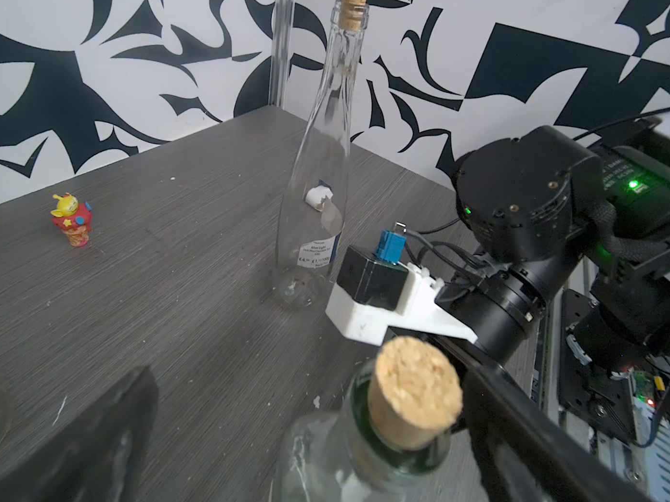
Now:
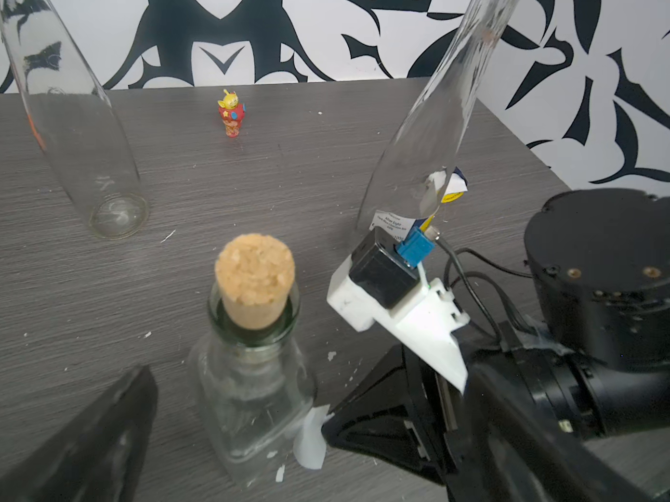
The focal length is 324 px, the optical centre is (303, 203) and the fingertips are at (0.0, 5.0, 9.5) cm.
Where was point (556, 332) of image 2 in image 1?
[499, 256]
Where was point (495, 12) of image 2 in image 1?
[346, 53]
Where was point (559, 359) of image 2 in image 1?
[505, 273]
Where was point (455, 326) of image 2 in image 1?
[436, 293]
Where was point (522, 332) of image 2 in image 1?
[480, 269]
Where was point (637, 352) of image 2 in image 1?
[554, 239]
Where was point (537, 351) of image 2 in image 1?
[493, 276]
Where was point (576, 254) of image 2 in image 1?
[506, 194]
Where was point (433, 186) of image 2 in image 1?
[326, 201]
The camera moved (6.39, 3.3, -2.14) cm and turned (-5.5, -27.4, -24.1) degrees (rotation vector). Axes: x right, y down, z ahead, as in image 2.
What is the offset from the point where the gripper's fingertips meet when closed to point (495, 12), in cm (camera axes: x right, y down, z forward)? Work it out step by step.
In image 1: (346, 53)
Lens distortion: small
Corrected for the turn = (346, 53) rotated by (5.5, 27.4, 24.1) degrees = (628, 46)
Parallax in x = 628 - 495 = 133 px
Pixels from centre = 628 - 303 = 325 px
Depth = (focal length × move right - pixels from centre × move ahead) / parallax = (324 × 6.39 - 325 × (-2.14)) / 133 = (2070.36 - (-695.5)) / 133 = 2765.86 / 133 = 20.8 cm
Right of the camera ≈ 12.3 cm
Down from the camera ≈ -11.5 cm
From the fingertips = (right, down, depth) - fingertips = (12.3, -11.5, 20.8) - (0.0, 5.0, 9.5) = (12.3, -16.5, 11.3) cm
Between the fingers? no
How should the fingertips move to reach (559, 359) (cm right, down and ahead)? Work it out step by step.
In image 1: (505, 273)
Lens distortion: small
Corrected for the turn = (505, 273) rotated by (5.5, 27.4, 24.1) degrees = (739, 430)
Parallax in x = 739 - 559 = 180 px
Pixels from centre = 739 - 303 = 436 px
Depth = (focal length × move right - pixels from centre × move ahead) / parallax = (324 × 6.39 - 436 × (-2.14)) / 180 = (2070.36 - (-933.04)) / 180 = 3003.4 / 180 = 16.7 cm
Right of the camera ≈ 13.2 cm
Down from the camera ≈ 7.6 cm
From the fingertips = (right, down, depth) - fingertips = (13.2, 7.6, 16.7) - (0.0, 5.0, 9.5) = (13.2, 2.6, 7.2) cm
Between the fingers? no
